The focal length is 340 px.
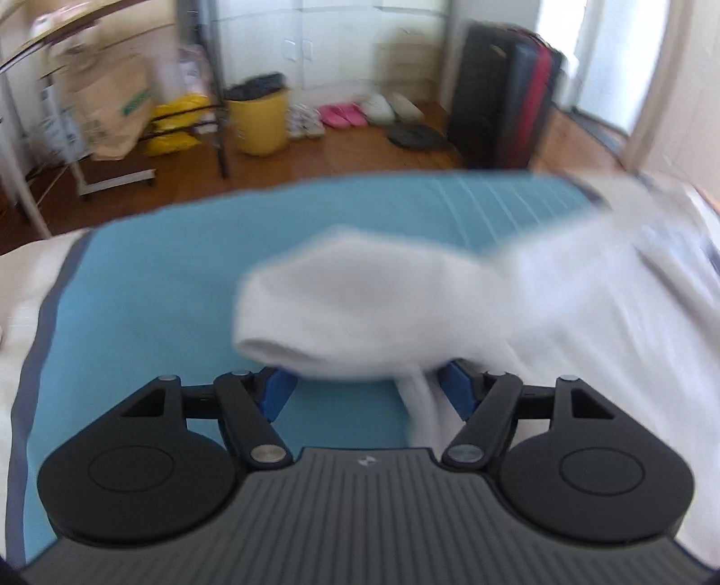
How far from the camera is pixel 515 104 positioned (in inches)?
30.73

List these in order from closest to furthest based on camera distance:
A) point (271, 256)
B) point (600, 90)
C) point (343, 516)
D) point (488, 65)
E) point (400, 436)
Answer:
point (343, 516), point (400, 436), point (271, 256), point (488, 65), point (600, 90)

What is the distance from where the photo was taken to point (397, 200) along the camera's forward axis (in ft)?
0.85

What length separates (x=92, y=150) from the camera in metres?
0.81

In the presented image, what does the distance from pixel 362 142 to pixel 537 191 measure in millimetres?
1051

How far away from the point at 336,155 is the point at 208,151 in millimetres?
511

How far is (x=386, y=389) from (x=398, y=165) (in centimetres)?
106.2

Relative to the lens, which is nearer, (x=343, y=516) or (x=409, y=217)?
(x=343, y=516)

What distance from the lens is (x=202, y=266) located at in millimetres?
211

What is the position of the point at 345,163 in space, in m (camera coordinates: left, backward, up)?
(0.065, -1.108, 0.391)

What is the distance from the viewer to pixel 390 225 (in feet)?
0.79

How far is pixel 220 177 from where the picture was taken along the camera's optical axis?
1034mm

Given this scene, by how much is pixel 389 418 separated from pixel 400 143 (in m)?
1.20

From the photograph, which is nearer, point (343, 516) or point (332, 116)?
point (343, 516)

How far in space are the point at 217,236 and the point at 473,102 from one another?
100.0 cm

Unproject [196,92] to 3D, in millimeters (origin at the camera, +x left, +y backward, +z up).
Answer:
(708, -1133, 782)

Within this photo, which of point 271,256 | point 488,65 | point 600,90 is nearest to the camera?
point 271,256

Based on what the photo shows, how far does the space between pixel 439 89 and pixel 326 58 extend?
0.60 meters

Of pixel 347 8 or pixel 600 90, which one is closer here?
pixel 347 8

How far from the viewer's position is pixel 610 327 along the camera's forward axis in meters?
0.16

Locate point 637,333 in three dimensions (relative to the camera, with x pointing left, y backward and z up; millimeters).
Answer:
(-175, -160, -36)

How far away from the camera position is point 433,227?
0.788ft

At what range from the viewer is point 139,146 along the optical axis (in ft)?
3.67
